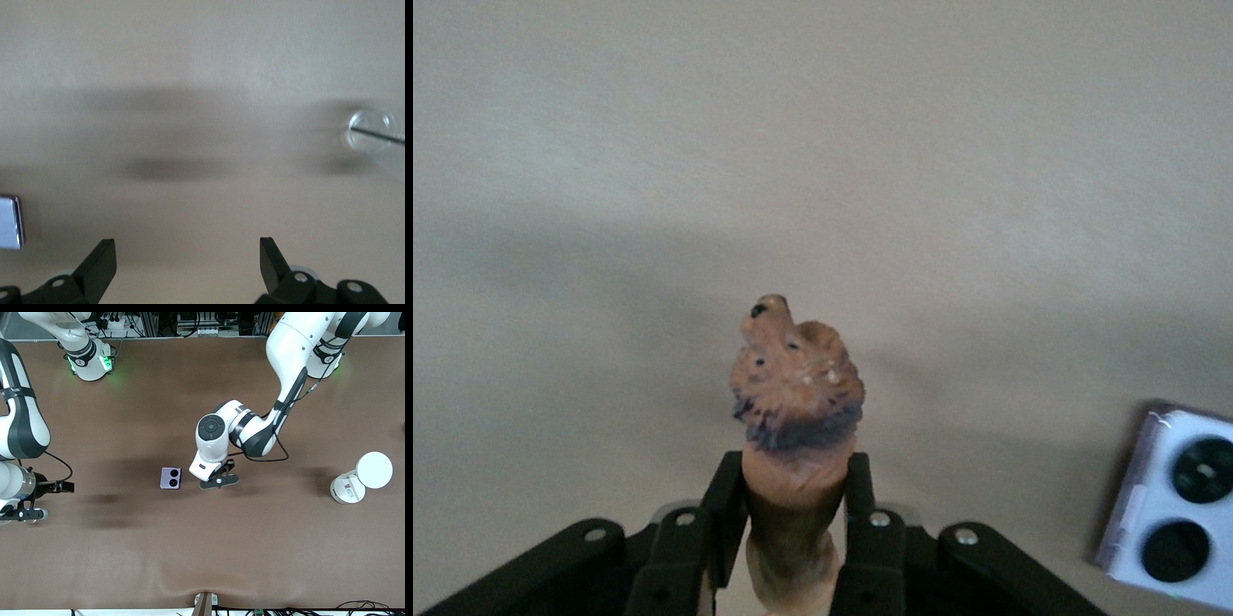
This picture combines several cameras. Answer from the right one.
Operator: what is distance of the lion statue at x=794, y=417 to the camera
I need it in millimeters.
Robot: I'd say 108 mm.
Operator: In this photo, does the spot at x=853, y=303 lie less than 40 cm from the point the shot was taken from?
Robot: yes
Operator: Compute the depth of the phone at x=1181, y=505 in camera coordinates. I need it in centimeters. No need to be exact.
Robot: Roughly 21 cm.
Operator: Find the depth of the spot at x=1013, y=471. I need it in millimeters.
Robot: It's about 231 mm away.
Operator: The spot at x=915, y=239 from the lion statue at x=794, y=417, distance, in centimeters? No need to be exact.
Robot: I'd say 13 cm.
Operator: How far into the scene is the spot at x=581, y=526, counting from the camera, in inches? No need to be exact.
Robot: Somewhere near 4 in.
